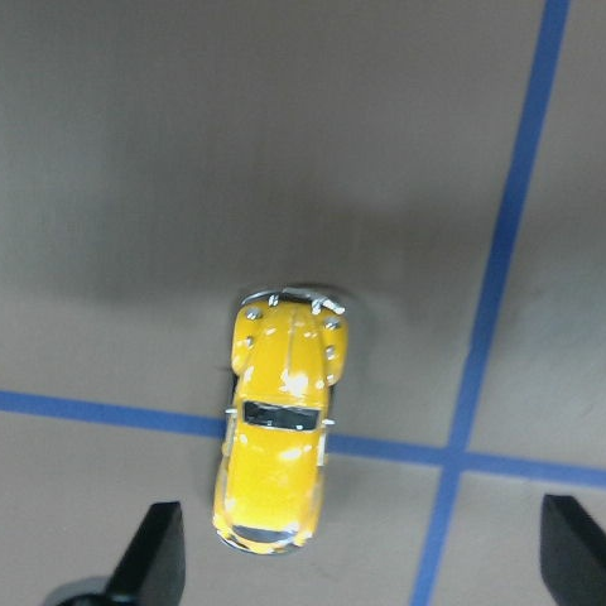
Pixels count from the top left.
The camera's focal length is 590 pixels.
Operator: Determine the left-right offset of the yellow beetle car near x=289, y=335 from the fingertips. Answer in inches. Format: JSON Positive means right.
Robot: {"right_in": -0.8}
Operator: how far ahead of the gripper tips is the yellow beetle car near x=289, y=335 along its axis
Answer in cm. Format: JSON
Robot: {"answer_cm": 7.1}
